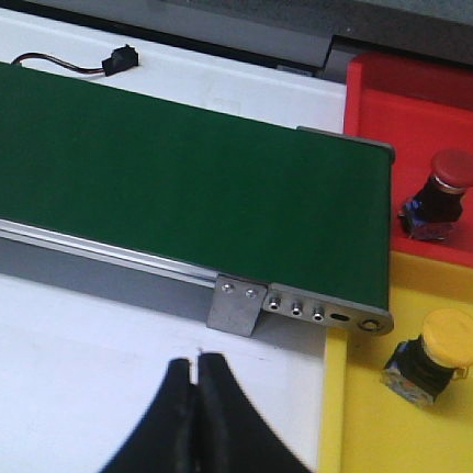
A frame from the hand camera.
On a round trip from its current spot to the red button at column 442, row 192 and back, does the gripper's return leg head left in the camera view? yes
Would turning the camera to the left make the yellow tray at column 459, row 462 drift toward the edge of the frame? yes
